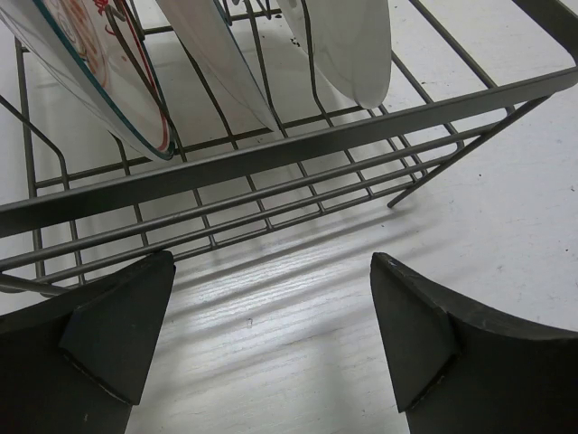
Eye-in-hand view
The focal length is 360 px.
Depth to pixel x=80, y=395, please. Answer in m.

I'd say 0.085 metres.

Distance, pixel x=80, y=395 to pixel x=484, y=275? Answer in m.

Close to 0.209 metres.

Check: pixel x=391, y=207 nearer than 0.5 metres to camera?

Yes

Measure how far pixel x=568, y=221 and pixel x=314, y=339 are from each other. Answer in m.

It's about 0.192 metres.

